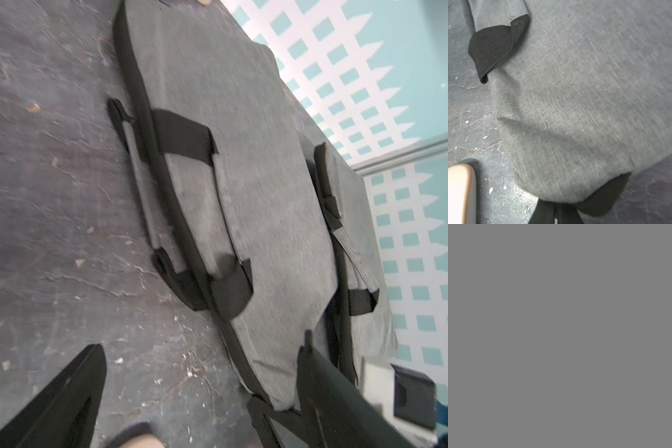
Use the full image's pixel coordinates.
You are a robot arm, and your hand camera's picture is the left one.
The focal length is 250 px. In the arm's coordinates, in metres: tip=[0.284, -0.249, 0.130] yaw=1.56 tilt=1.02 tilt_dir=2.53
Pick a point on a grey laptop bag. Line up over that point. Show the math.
Grey laptop bag: at (244, 175)
Spot straight below the gripper: (85, 334)
Offset right in the image ~ 0.143 m
Offset up in the image ~ 0.150 m
Image right, in the arm's axes = (cos(yaw), sin(yaw)) = (cos(1.56), sin(1.56)) = (0.011, 1.000)
Image up, in the arm's axes = (-sin(yaw), cos(yaw)) = (-1.000, 0.011)
Move = offset right * image right + offset up * image up = 0.143 * (0.011, 1.000) + 0.150 * (-1.000, 0.011) = (-0.148, 0.145) m
Goal = tip + move = (0.284, -0.249) + (-0.148, 0.145) = (0.136, -0.104) m
Distance to move = sqrt((-0.148)**2 + 0.145**2) = 0.207 m
Already lined up (within 0.02 m)? 0.207 >= 0.02, so no
